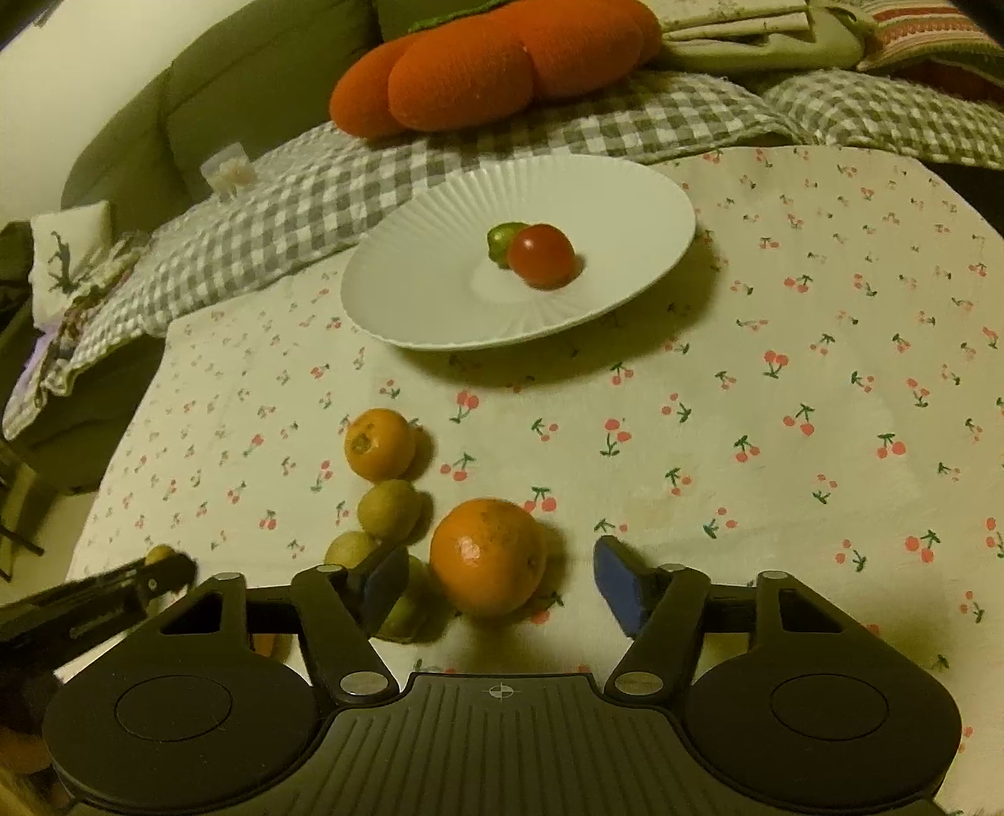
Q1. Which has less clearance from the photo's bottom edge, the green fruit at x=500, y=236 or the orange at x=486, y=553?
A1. The orange

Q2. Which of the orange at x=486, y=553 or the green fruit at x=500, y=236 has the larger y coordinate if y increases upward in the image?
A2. The green fruit

